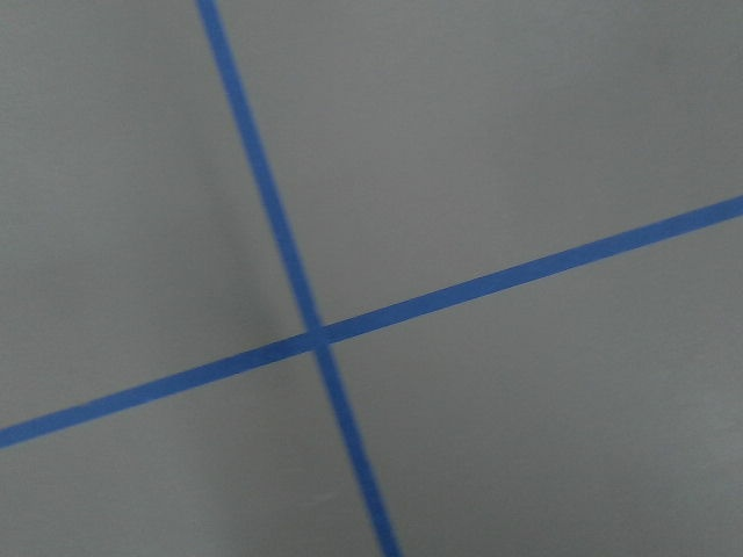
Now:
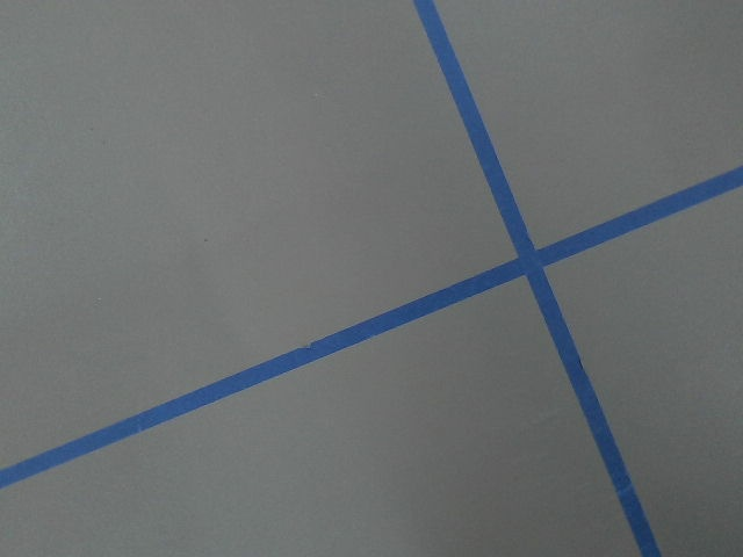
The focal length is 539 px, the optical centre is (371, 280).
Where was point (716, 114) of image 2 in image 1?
[516, 199]
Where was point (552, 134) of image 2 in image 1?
[347, 207]
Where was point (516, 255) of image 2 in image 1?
[302, 330]
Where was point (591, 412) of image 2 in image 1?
[371, 498]
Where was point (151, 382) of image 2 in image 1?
out of view
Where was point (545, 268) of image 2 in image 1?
[331, 345]
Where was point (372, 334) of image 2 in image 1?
[150, 402]
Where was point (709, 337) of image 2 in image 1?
[497, 428]
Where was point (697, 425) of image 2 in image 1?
[479, 519]
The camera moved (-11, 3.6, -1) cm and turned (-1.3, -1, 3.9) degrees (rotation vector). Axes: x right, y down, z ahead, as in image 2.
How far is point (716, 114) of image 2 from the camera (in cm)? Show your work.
In image 1: (516, 199)
Lens distortion: small
Without the rotation = (516, 199) rotated by (1.3, 1, -3.9) degrees = (520, 176)
Shift in x = 520 - 716 = -196 px
Pixels from centre = 520 - 371 = 149 px
Depth = (focal length * move right - pixels from centre * move ahead) / shift = (539 * (-11) - 149 * (-1)) / (-196) = (-5929 - (-149)) / (-196) = -5780 / (-196) = 29.5 cm
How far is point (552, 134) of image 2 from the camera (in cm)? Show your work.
In image 1: (347, 207)
Lens distortion: small
Without the rotation = (347, 207) rotated by (1.3, 1, -3.9) degrees = (351, 196)
Shift in x = 351 - 552 = -201 px
Pixels from centre = 351 - 371 = -20 px
Depth = (focal length * move right - pixels from centre * move ahead) / shift = (539 * (-11) - (-20) * (-1)) / (-201) = (-5929 - 20) / (-201) = -5949 / (-201) = 29.6 cm
